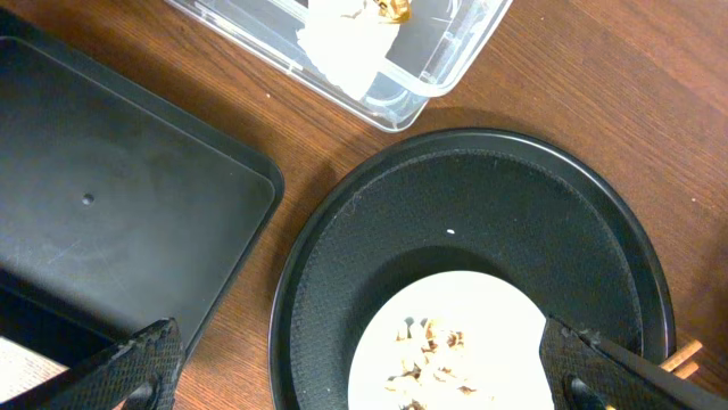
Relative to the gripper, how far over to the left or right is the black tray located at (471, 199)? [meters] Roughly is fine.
right 0.10
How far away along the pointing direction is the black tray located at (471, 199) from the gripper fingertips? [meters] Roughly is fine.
0.24
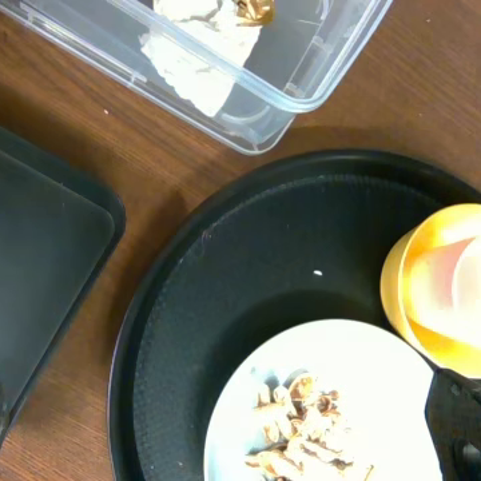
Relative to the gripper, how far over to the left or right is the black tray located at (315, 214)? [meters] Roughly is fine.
right 0.07
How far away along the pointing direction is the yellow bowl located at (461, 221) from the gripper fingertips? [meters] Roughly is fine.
0.21
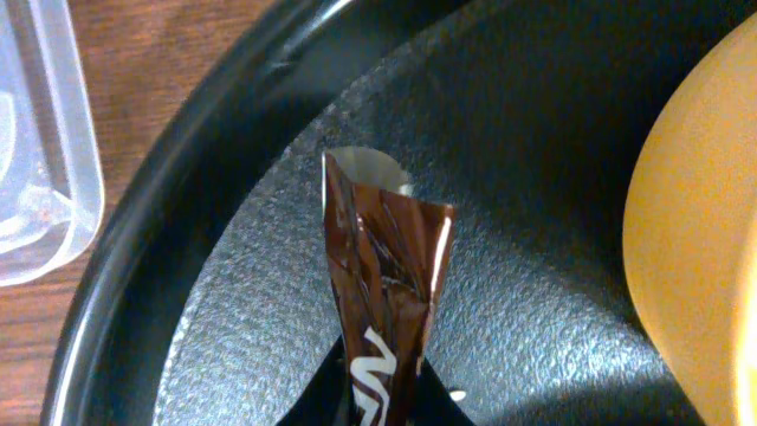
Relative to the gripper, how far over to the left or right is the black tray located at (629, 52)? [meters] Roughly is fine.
right 0.06
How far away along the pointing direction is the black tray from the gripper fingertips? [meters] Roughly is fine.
0.02
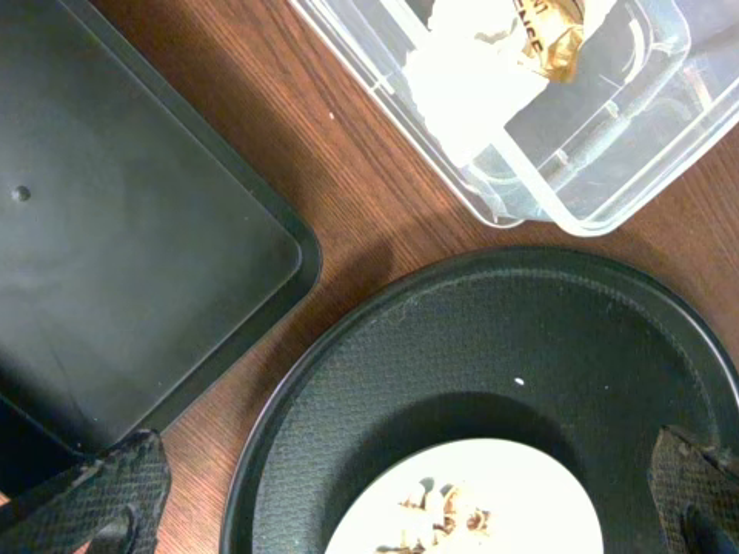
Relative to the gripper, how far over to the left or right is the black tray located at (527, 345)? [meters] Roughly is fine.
right 0.07
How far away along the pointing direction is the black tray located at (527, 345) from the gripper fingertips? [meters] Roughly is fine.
0.20
